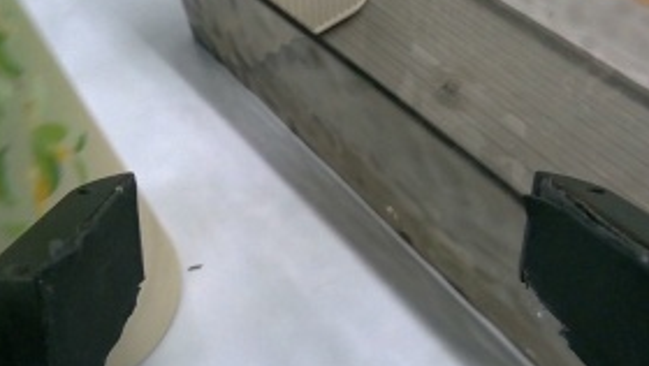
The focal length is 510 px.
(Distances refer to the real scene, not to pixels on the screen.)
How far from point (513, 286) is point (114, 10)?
0.875 feet

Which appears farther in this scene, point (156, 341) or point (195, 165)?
point (195, 165)

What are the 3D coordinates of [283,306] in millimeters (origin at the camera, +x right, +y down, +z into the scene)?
(-17, 50, 202)

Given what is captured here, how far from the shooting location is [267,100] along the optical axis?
0.800 ft

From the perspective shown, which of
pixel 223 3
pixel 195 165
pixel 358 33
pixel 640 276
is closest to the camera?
pixel 640 276

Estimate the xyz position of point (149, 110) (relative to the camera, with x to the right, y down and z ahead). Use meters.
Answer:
(-0.091, -0.038, 0.255)

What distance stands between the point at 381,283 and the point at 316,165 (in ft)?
0.207

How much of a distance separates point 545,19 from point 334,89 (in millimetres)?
161

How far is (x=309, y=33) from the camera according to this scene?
0.569 ft

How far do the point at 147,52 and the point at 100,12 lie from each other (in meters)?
0.049

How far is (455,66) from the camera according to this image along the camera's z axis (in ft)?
0.873

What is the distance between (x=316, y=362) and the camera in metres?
0.191

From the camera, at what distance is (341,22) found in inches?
11.16

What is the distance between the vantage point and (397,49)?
0.893ft

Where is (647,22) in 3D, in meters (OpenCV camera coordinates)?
(0.147, -0.074, 0.237)

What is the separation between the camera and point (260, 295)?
0.205 metres

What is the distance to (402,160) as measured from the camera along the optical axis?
0.173 meters

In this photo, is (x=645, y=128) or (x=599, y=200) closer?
(x=599, y=200)

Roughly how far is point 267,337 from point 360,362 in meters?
0.037

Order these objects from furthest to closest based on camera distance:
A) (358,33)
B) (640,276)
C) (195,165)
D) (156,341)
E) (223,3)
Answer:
1. (358,33)
2. (195,165)
3. (223,3)
4. (156,341)
5. (640,276)

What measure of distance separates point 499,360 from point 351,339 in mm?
55

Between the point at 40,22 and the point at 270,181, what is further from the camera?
the point at 40,22

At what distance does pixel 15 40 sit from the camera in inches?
3.57
